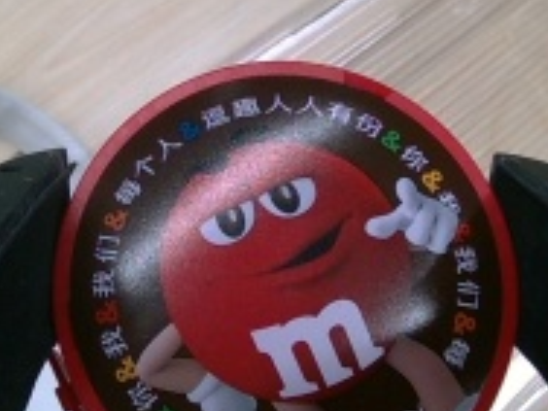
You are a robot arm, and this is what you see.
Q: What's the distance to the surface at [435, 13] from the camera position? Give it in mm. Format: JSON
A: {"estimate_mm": 341}
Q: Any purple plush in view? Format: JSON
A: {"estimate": false}
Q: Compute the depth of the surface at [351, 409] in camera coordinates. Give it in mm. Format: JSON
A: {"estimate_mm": 75}
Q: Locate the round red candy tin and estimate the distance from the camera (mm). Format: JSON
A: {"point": [287, 290], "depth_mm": 77}
